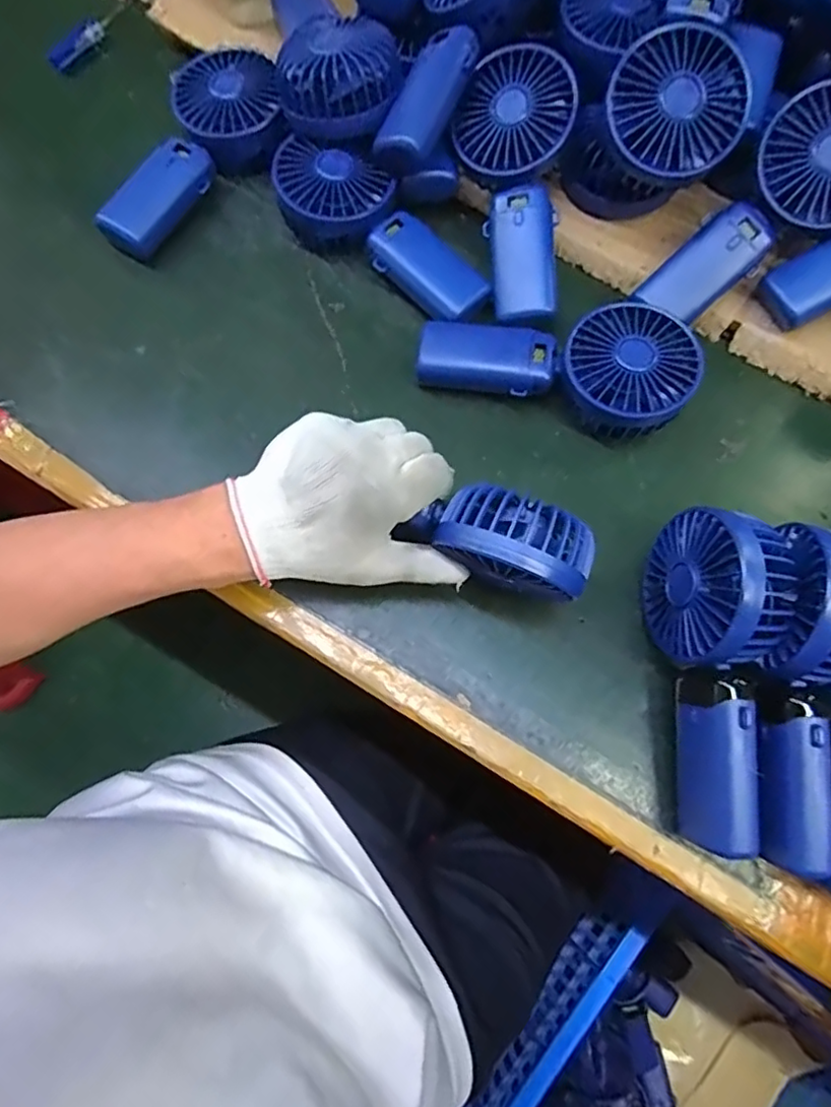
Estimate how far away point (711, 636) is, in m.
0.33
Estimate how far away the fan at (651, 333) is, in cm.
42.7
